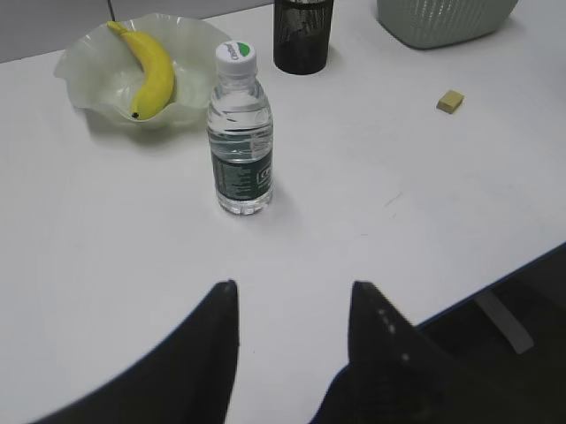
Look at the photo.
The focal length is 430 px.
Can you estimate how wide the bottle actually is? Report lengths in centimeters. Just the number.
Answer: 5.5
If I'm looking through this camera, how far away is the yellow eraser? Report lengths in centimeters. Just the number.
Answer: 56.0
